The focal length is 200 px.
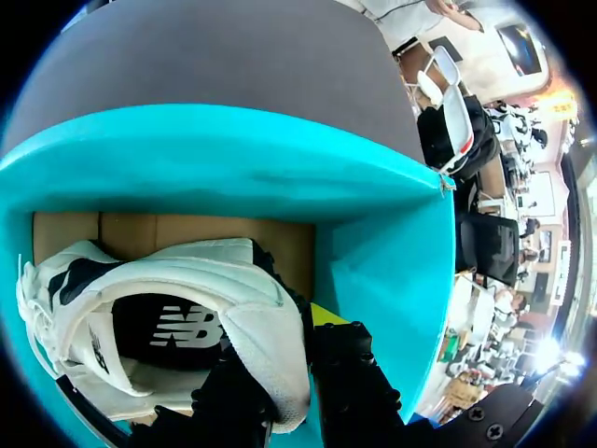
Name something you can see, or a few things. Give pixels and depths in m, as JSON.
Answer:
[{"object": "shoebox", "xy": [280, 172], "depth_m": 0.058}, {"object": "white shoe", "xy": [176, 279], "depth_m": 0.072}]

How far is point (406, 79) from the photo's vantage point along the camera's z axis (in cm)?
158.1

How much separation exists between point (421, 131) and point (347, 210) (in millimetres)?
1052

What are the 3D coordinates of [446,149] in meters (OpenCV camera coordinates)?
(0.690, -0.364, 0.665)

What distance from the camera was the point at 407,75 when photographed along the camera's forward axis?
1572mm

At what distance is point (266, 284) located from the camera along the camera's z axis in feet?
0.282

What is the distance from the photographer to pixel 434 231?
76mm

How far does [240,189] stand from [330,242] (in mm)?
104

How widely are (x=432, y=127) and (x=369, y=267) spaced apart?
1027 mm

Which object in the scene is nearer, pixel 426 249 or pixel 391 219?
pixel 426 249

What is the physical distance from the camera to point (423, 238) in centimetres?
8.2

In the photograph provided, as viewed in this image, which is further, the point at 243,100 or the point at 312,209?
the point at 243,100

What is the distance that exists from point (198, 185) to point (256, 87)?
0.181 metres

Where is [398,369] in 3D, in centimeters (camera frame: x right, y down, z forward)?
(5.9, 8.2, 8.2)

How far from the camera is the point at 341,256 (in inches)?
5.79

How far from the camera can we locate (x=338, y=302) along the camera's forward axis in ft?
0.483

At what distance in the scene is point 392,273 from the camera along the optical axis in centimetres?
10.0

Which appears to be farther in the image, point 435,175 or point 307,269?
point 307,269
